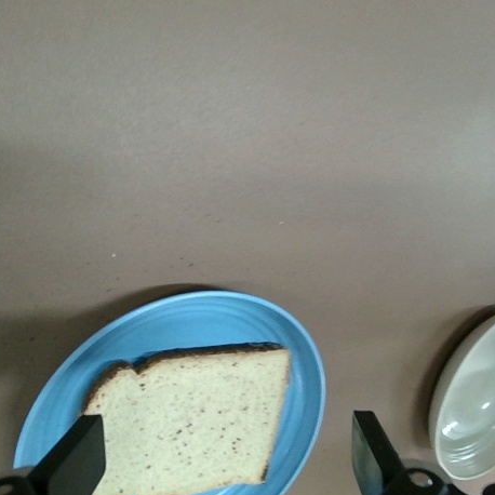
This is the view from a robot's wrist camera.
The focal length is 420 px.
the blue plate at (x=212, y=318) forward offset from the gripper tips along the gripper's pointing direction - 105mm
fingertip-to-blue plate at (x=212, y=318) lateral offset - 19mm left
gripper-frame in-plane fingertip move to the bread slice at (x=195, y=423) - 29mm left / 47mm down
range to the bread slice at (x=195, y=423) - 264mm
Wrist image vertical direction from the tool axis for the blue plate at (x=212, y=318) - up
